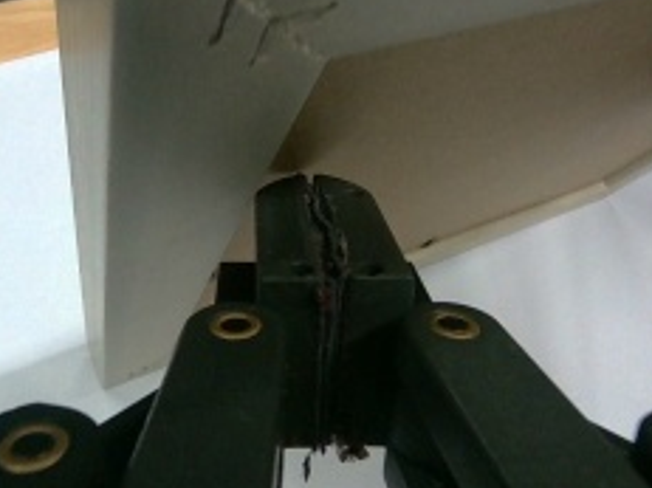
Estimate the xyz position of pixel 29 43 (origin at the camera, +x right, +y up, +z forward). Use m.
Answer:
(-0.185, 0.125, 0.356)

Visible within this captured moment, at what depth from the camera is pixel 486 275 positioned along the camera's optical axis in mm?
271

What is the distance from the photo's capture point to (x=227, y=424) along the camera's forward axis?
0.056 m

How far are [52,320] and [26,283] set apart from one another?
0.021 m

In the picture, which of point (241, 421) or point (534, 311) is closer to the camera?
point (241, 421)

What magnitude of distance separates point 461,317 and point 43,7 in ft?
1.332

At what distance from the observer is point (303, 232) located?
0.290 feet

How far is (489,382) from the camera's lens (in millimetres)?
66

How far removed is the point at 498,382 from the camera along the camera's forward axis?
6.6cm

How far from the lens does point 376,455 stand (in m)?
0.213

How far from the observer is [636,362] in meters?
0.255

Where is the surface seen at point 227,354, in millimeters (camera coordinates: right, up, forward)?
(-11, -12, 66)

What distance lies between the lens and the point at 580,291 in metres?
0.274

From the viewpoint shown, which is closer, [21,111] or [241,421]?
[241,421]

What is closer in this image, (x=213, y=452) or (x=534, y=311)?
(x=213, y=452)

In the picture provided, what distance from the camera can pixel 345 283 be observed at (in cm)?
8.0

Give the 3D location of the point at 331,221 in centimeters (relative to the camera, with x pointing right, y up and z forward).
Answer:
(0.1, 0.3, 9.1)

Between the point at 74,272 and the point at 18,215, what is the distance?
0.041m

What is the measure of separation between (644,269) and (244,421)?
274mm

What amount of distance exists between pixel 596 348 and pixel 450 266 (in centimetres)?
6.3

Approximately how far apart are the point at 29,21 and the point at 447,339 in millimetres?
396
